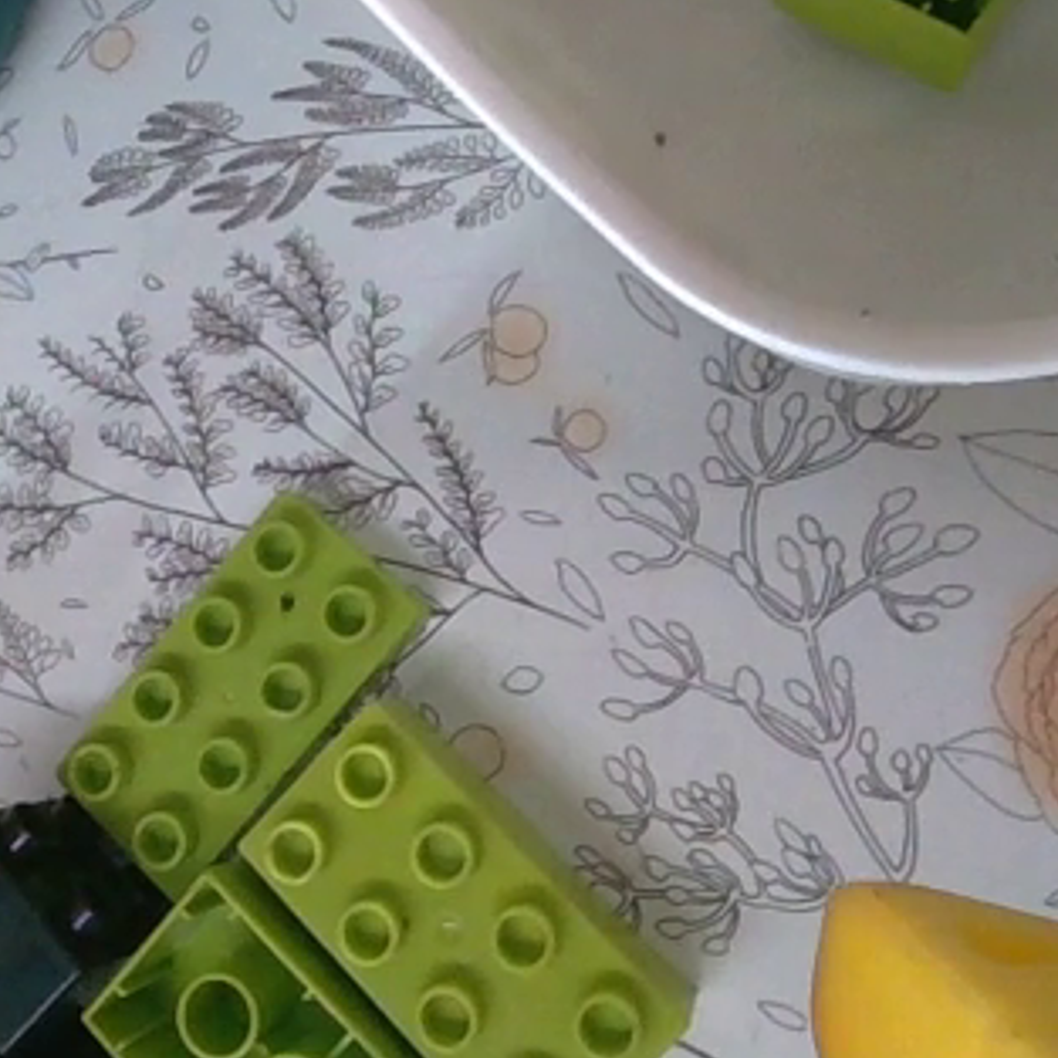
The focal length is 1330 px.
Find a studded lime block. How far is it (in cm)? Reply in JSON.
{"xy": [525, 995], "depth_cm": 18.6}
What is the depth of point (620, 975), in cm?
18.3
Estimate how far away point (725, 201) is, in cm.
21.1
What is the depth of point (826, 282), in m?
0.205
